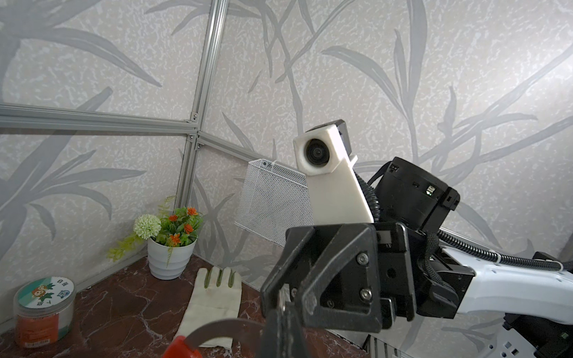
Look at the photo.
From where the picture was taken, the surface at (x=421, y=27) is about 58.3 cm away.
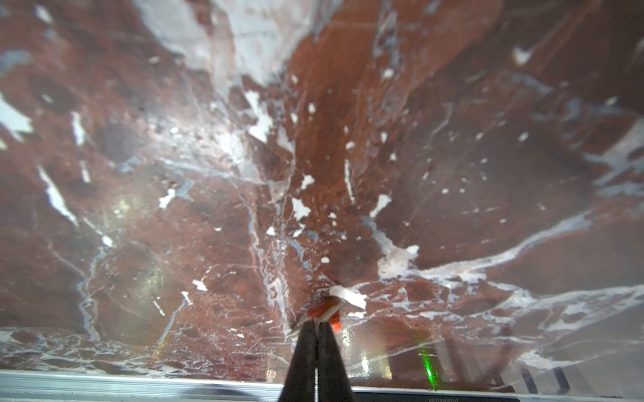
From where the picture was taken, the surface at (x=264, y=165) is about 7.0 cm away.
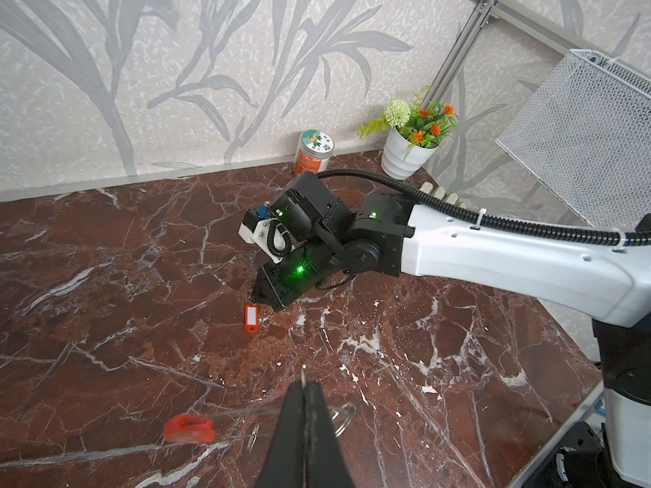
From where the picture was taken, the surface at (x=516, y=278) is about 25.8 cm away.
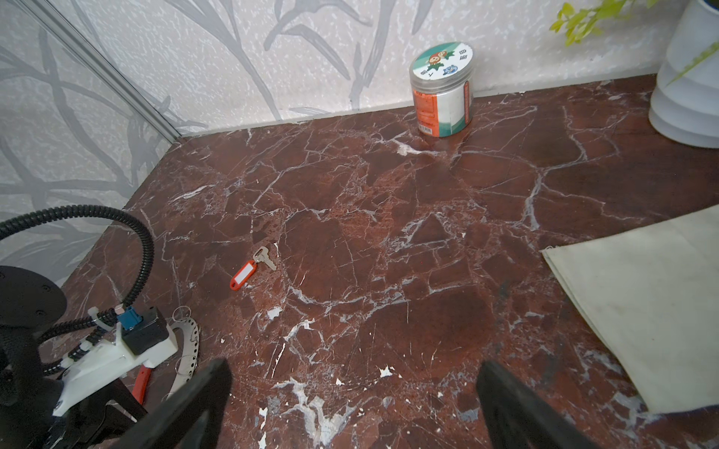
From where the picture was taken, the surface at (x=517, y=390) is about 7.3 cm away.
